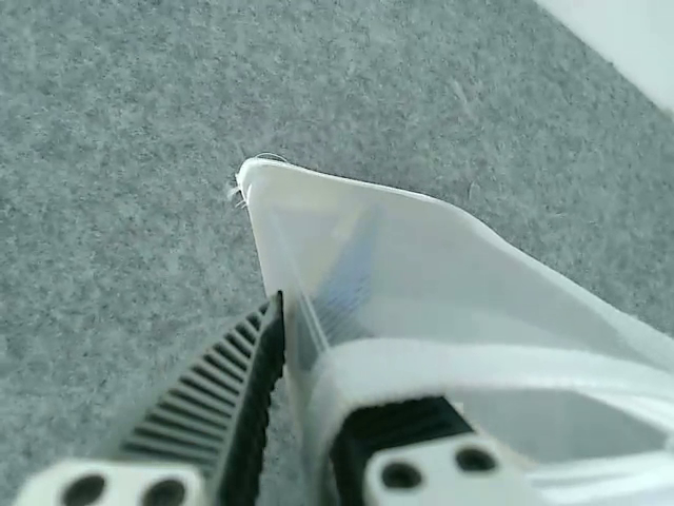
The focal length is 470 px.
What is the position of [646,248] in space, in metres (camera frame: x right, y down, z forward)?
(0.244, -0.007, 0.375)

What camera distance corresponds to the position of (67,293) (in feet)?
0.79

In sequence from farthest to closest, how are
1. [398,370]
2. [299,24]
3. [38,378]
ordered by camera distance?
[299,24] → [38,378] → [398,370]

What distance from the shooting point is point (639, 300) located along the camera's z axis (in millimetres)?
363

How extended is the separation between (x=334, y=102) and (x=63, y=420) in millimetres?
235

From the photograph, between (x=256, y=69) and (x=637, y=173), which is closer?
(x=256, y=69)

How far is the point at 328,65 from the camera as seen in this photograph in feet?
1.02

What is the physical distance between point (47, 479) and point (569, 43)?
17.21 inches

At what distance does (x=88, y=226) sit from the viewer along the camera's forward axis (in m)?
0.25

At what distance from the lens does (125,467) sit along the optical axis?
0.242 ft

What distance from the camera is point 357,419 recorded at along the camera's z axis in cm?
9.1

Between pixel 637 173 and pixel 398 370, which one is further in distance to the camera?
pixel 637 173

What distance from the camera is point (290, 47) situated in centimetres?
30.5

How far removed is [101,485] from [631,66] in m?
0.48

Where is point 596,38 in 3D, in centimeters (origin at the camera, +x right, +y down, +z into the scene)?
(21.4, -18.0, 39.2)

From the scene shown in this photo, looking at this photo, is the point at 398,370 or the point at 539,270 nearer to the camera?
the point at 398,370

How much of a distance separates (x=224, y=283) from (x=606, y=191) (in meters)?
0.30

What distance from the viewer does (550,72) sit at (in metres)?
0.37

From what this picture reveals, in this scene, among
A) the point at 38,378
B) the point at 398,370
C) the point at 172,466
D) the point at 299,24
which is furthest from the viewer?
the point at 299,24

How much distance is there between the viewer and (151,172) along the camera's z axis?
0.864 feet

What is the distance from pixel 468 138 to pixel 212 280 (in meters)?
0.20

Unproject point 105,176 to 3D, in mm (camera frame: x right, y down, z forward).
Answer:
(-124, -43, 256)

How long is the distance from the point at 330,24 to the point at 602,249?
0.844 ft
